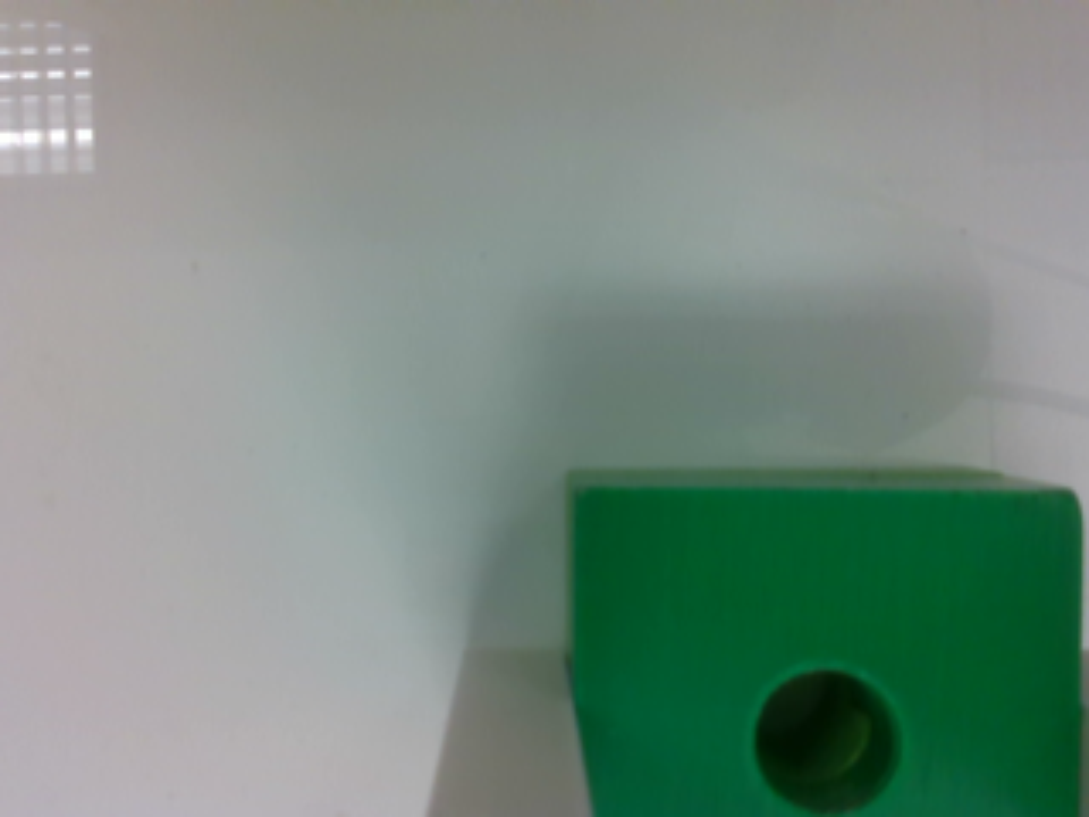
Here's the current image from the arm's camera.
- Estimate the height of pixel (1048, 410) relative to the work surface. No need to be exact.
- Approximately 0 cm.
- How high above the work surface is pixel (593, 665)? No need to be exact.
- Approximately 3 cm.
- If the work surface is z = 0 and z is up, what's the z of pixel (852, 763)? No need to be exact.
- Approximately 2 cm.
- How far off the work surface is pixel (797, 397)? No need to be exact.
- Approximately 0 cm.
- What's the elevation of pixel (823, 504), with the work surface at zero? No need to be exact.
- Approximately 3 cm.
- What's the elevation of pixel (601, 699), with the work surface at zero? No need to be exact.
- Approximately 3 cm.
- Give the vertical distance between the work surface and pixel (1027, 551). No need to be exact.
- Approximately 3 cm.
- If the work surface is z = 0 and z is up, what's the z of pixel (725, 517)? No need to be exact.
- Approximately 3 cm.
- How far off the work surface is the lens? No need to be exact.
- Approximately 15 cm.
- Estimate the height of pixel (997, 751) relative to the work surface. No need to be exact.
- Approximately 3 cm.
